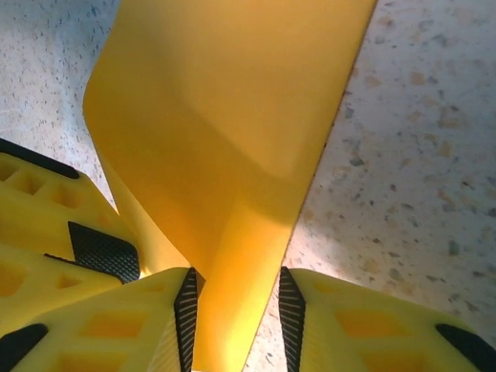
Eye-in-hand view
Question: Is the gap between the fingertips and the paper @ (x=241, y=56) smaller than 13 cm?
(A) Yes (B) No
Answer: A

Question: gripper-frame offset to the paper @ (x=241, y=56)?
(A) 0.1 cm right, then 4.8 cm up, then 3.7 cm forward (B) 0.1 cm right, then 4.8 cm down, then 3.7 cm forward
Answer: A

